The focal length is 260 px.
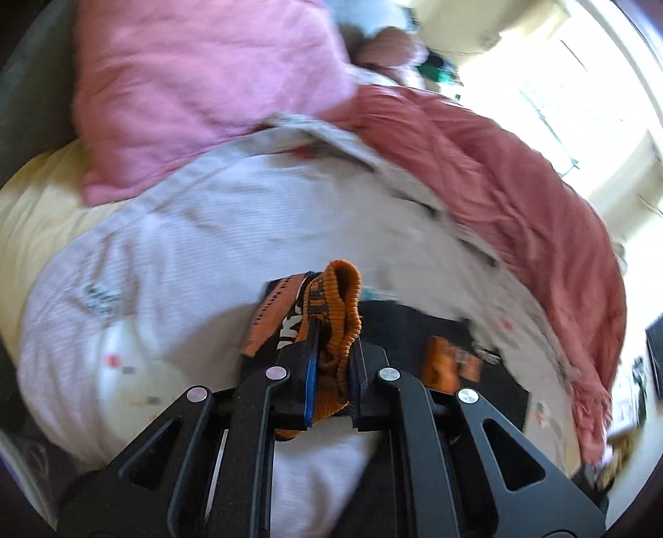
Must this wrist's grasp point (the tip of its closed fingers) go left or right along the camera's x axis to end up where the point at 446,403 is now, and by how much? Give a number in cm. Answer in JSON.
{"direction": "right", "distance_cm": 3.6}

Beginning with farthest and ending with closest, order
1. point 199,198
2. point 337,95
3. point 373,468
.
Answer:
1. point 337,95
2. point 199,198
3. point 373,468

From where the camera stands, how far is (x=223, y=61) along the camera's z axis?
0.902 ft

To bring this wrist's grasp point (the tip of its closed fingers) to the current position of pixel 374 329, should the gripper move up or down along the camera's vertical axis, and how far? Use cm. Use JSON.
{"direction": "down", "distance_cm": 4.1}

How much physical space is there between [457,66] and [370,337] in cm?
267.6

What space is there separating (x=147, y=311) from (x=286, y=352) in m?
0.176

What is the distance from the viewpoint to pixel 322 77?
0.463 metres

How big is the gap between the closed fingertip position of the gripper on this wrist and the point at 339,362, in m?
0.037

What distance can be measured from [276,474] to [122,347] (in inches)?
6.77

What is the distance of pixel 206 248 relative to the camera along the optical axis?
0.254 m

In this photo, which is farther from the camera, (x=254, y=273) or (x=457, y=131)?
(x=457, y=131)

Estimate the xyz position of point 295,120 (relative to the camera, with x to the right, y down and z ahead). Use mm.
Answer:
(-61, -251, 392)

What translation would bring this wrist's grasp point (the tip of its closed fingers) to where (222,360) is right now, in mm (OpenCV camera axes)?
(-96, 51, 72)

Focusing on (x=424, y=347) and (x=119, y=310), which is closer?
(x=119, y=310)

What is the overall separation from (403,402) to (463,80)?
2726mm

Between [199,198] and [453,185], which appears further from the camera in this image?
[453,185]

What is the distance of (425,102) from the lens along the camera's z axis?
0.643 metres

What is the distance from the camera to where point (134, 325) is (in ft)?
0.558

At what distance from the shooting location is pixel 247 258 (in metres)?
0.275

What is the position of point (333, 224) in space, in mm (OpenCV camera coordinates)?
(4, -58, 372)

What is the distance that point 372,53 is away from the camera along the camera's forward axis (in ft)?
2.451

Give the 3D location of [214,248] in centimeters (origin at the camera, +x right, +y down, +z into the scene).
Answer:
(-12.7, -1.8, 25.9)

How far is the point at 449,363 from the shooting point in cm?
30.9

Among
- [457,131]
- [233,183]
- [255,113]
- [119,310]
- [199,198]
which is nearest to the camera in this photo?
[119,310]

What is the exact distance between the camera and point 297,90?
43.4 cm

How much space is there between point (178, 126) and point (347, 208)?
287 mm

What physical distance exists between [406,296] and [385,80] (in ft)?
2.476
